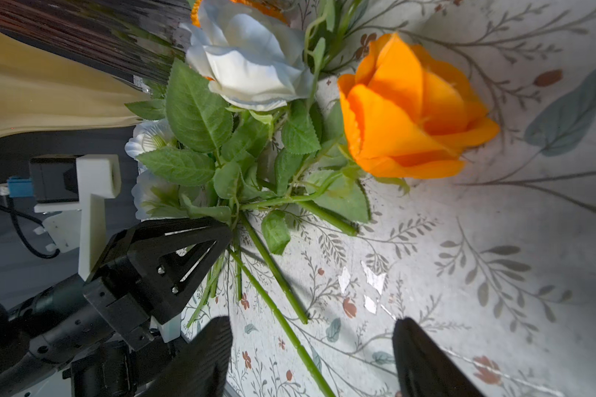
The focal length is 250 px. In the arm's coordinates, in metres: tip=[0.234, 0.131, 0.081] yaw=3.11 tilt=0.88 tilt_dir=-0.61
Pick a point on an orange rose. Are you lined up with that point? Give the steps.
Orange rose: pixel (404, 109)
Going straight down, the gripper lands at: (404, 277)
Offset right in the picture ~ 0.019 m
Offset up in the picture ~ 0.081 m
Picture right, in the arm's axes = (cos(yaw), sin(yaw)) = (cos(3.11), sin(3.11)) = (-1.000, 0.032)
Picture up, in the arm's axes = (-sin(yaw), cos(yaw)) = (-0.032, -1.000)
Move = offset right * picture right + offset up * picture up = 0.019 * (-1.000, 0.032) + 0.081 * (-0.032, -1.000) = (-0.022, -0.080) m
Target = tip + move = (0.234, 0.131) + (-0.022, -0.080) = (0.212, 0.051) m
Length of the move = sqrt((-0.022)**2 + (-0.080)**2) = 0.083 m
Lined up (within 0.02 m)? 0.083 >= 0.02, so no
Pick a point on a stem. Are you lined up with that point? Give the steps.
Stem: pixel (286, 287)
Going straight down, the gripper lands at: (404, 277)
Offset right in the picture ~ -0.109 m
Offset up in the picture ~ -0.036 m
Picture right, in the arm's axes = (cos(yaw), sin(yaw)) = (cos(3.11), sin(3.11)) = (-1.000, 0.032)
Picture up, in the arm's axes = (-sin(yaw), cos(yaw)) = (-0.032, -1.000)
Move = offset right * picture right + offset up * picture up = -0.109 * (-1.000, 0.032) + (-0.036) * (-0.032, -1.000) = (0.110, 0.033) m
Target = tip + move = (0.234, 0.131) + (0.110, 0.033) = (0.344, 0.164) m
Length of the move = sqrt(0.110**2 + 0.033**2) = 0.115 m
Lined up (within 0.02 m)? 0.115 >= 0.02, so no
